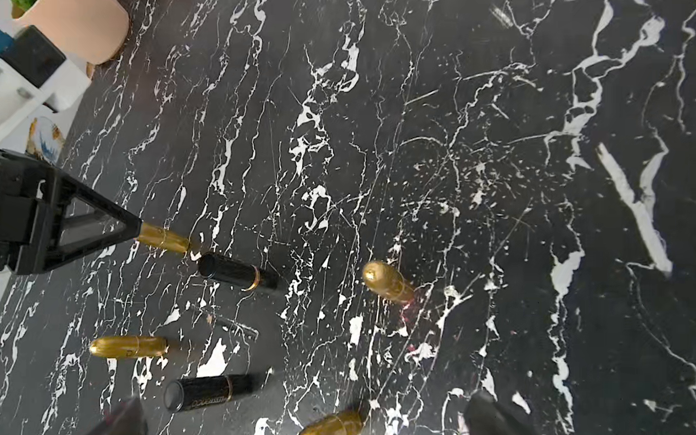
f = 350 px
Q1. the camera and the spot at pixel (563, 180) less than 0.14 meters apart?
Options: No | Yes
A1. No

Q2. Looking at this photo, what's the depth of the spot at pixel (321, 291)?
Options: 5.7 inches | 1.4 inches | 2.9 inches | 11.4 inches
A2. 11.4 inches

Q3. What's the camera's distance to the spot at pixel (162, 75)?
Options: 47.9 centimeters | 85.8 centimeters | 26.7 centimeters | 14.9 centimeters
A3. 47.9 centimeters

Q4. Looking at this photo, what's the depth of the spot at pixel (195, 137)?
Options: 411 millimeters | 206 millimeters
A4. 411 millimeters

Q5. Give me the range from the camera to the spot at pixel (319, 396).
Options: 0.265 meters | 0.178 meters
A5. 0.265 meters

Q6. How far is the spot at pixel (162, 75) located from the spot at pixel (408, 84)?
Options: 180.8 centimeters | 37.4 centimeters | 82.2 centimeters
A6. 37.4 centimeters

